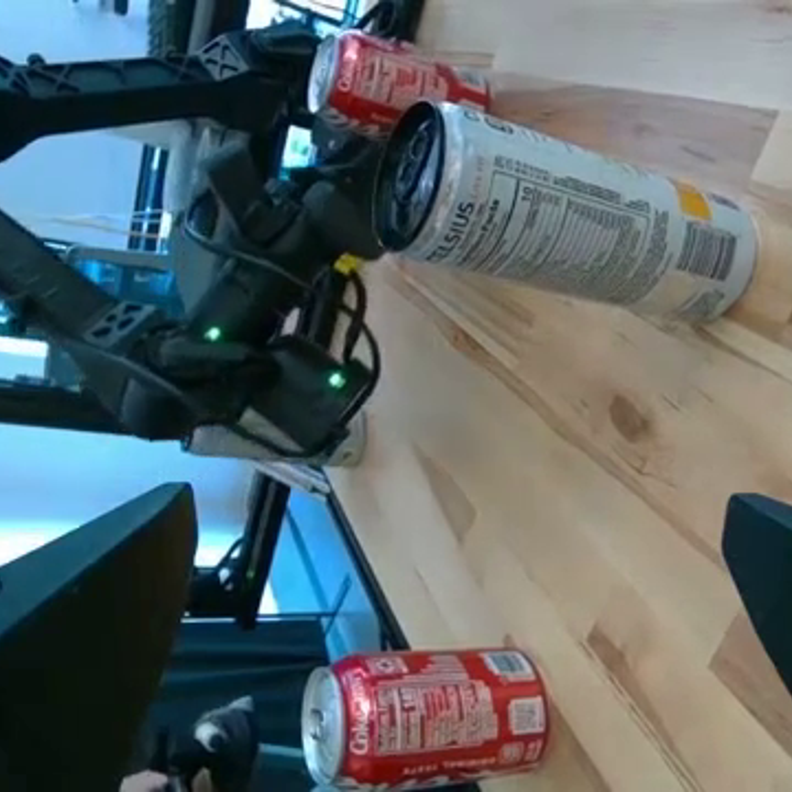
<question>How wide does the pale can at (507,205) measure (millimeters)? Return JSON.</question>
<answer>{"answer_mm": 54}</answer>
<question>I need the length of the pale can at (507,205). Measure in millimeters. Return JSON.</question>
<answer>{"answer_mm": 163}</answer>
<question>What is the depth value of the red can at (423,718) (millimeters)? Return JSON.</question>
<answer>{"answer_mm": 348}</answer>
